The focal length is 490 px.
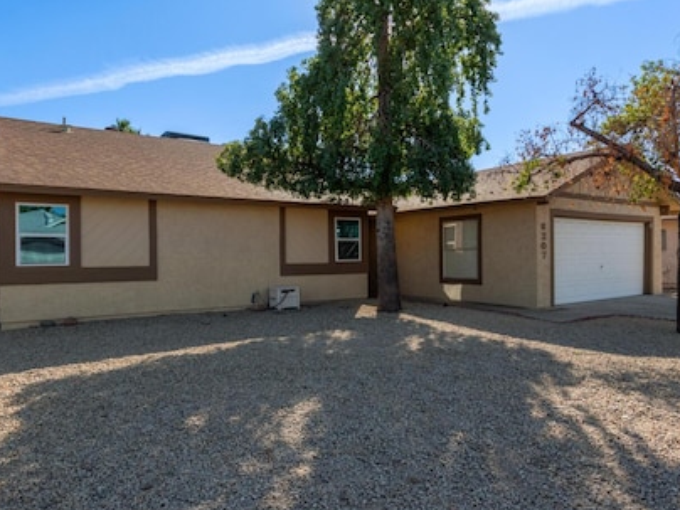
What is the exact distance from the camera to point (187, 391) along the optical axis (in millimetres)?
5358

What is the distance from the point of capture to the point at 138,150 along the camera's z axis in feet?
43.5

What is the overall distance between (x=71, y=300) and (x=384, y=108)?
7.60 metres

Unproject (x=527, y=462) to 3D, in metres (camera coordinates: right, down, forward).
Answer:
(1.37, 1.50, 3.57)

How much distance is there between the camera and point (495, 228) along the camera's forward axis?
12632 mm

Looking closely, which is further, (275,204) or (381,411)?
(275,204)

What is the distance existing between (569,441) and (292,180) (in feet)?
26.6

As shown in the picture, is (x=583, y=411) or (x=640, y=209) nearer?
(x=583, y=411)

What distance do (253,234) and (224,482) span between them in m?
9.29

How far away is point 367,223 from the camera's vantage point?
14303 mm

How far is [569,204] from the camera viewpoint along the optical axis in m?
12.3

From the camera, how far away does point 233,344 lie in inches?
308

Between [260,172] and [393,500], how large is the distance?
8.56 meters

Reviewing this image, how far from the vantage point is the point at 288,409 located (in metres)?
4.71

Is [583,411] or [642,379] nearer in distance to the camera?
[583,411]

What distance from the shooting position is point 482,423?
4339 mm

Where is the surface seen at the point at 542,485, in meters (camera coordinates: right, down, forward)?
(1.34, 1.51, 3.22)

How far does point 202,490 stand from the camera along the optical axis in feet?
10.5

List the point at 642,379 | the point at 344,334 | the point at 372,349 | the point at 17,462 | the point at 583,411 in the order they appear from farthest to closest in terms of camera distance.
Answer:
the point at 344,334
the point at 372,349
the point at 642,379
the point at 583,411
the point at 17,462

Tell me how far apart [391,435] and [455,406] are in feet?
3.22

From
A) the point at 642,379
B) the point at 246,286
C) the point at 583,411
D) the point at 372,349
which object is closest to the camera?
the point at 583,411

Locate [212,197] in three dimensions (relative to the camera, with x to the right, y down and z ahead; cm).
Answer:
(-284, -130, 1121)

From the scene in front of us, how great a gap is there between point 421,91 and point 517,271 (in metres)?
4.98
